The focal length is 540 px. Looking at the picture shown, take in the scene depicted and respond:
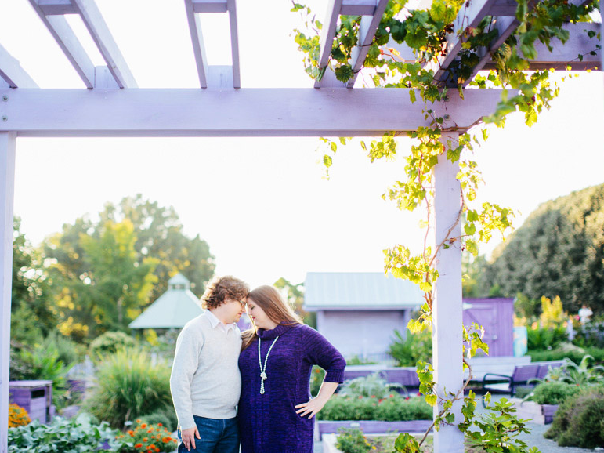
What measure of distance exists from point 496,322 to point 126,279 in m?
17.2

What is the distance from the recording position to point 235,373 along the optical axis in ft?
10.3

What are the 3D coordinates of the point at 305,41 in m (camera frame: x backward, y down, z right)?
(-3.24, -1.10, 0.02)

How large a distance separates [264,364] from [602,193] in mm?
23187

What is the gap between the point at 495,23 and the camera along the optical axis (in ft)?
9.42

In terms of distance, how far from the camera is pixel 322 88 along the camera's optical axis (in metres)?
3.37

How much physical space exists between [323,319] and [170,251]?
65.2 ft

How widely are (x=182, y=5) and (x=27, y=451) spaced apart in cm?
348

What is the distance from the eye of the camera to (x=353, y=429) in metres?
5.25

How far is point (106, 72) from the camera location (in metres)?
3.35

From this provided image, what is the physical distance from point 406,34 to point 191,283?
30.8 metres

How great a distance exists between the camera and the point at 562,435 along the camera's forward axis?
19.9ft

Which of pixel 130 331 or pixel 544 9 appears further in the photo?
pixel 130 331

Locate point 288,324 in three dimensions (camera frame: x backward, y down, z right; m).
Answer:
(-3.15, 0.57, -0.08)

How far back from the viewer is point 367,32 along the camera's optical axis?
2.78 metres

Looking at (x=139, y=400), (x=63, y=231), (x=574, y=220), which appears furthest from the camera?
(x=63, y=231)

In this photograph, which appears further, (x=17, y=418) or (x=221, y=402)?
(x=17, y=418)

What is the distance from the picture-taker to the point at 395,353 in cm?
1212

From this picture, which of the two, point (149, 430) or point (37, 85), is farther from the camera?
point (149, 430)

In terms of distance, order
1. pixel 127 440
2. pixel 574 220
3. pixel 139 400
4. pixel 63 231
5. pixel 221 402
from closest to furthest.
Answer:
pixel 221 402
pixel 127 440
pixel 139 400
pixel 574 220
pixel 63 231

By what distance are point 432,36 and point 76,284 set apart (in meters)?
27.0

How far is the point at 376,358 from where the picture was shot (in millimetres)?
13670

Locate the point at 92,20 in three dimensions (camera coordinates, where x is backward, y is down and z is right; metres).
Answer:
(-2.73, -1.04, -1.06)
